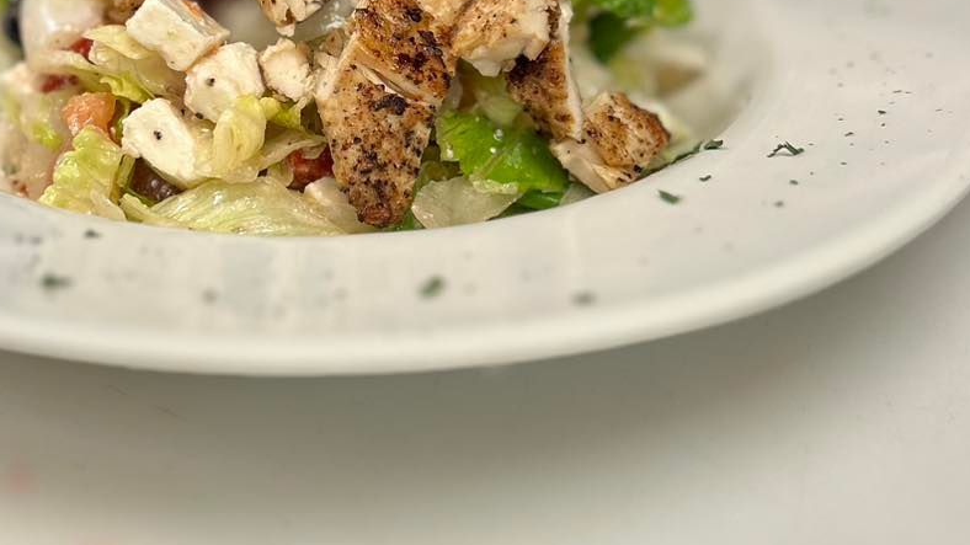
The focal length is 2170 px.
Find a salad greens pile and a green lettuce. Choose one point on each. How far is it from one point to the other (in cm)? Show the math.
Salad greens pile: at (250, 139), depth ≈ 44.0 cm
Green lettuce: at (238, 209), depth ≈ 43.9 cm
Offset in the image plane ≈ 1.4 cm
Depth offset = 44.0 − 43.9 = 0.1 cm
Straight-line distance = √(offset in the image plane² + depth offset²) = √(1.4² + 0.1²) = 1.4 cm
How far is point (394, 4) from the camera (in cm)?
44.5
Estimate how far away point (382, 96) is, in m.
0.430
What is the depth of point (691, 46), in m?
0.509
